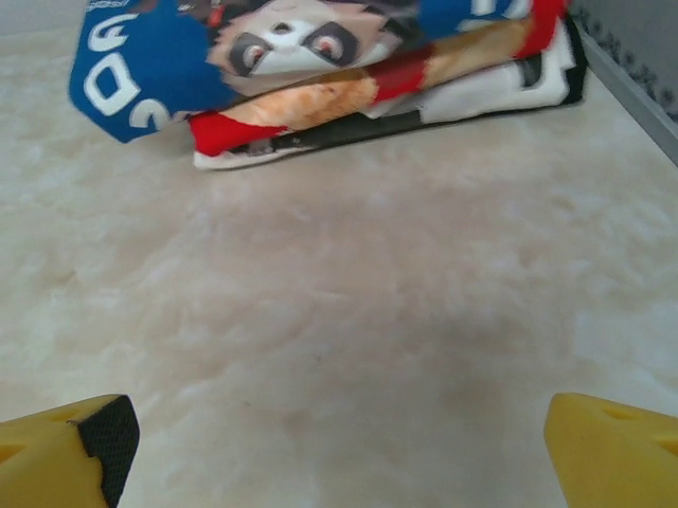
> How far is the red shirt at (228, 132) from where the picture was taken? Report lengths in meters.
I'd estimate 0.230 m.
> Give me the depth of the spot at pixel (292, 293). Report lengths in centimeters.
That's 22.8 cm.
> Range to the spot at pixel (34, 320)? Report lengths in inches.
It's 9.1 in away.
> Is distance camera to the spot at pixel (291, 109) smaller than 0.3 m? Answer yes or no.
yes
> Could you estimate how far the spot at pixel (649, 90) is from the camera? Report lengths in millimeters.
Looks like 355 mm.
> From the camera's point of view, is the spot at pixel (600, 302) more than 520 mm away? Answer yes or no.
no
